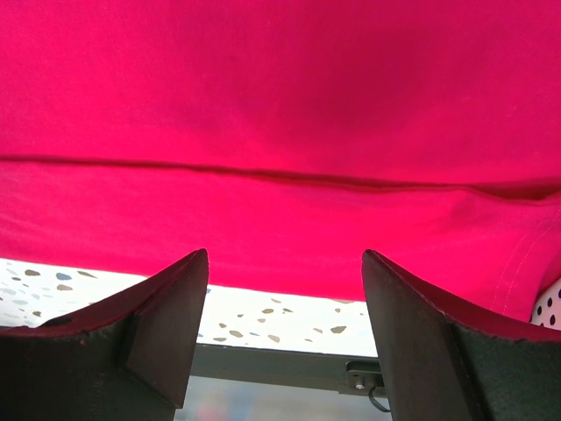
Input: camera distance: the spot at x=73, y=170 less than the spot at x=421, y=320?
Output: nope
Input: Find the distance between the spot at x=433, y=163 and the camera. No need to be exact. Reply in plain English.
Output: It's 0.16 metres away.
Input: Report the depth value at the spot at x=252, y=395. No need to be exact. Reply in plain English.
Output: About 0.52 metres from the camera.
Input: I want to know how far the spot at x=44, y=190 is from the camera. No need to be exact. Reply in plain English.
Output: Estimated at 0.22 metres.
